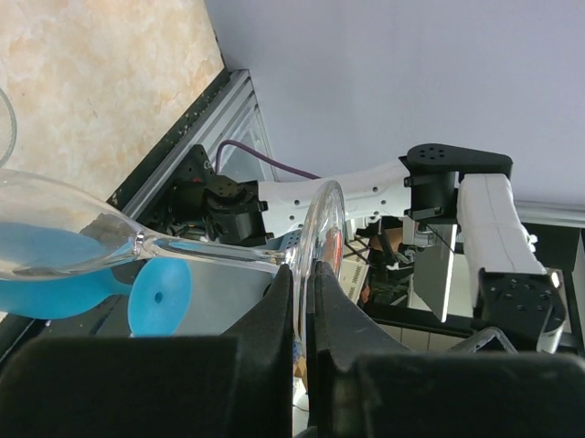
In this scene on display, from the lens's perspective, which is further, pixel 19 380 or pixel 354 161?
pixel 354 161

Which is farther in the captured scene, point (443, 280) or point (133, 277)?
point (443, 280)

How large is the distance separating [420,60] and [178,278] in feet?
1.71

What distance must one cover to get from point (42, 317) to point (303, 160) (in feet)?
2.02

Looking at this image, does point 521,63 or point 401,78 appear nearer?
point 521,63

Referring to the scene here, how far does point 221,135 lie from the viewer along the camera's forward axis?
0.69m

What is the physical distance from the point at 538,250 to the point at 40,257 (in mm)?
1017

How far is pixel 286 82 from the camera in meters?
0.74

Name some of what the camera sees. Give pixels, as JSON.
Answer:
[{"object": "clear stemmed wine glass", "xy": [14, 219]}]

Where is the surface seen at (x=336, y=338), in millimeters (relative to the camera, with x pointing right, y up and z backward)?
(9, -23, -77)

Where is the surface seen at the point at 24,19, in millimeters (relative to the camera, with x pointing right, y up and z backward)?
(-241, 180, -361)

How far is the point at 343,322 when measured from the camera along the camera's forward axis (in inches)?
3.44

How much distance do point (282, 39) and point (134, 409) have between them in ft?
2.40

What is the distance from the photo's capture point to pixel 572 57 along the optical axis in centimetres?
55.5

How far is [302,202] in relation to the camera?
0.50 metres

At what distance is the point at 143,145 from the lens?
520 millimetres

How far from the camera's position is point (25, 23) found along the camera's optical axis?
0.36 m

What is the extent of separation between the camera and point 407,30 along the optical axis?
0.61 m
